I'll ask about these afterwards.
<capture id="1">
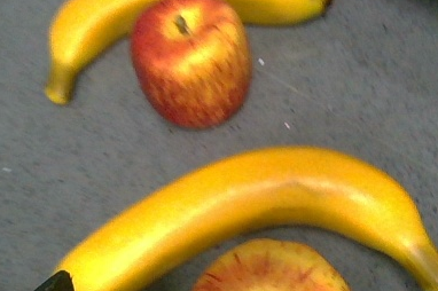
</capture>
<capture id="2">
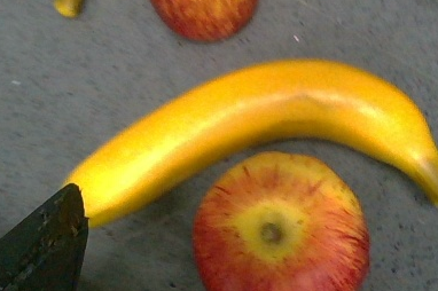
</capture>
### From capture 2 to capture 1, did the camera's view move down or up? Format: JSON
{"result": "up"}

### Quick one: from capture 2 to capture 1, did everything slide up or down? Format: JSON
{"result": "down"}

